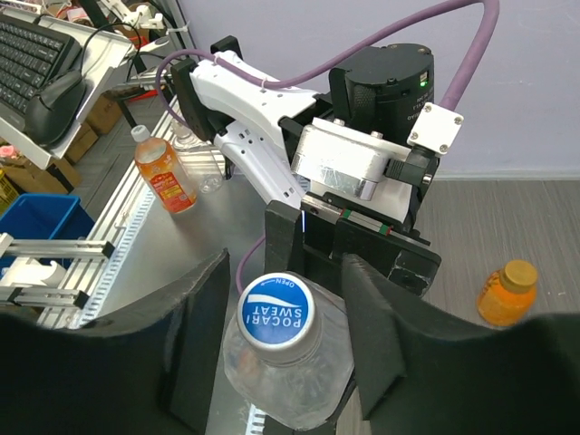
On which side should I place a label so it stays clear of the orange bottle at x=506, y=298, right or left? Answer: Left
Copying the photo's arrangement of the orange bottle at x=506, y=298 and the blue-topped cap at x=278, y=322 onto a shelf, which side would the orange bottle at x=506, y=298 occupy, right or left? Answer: Right
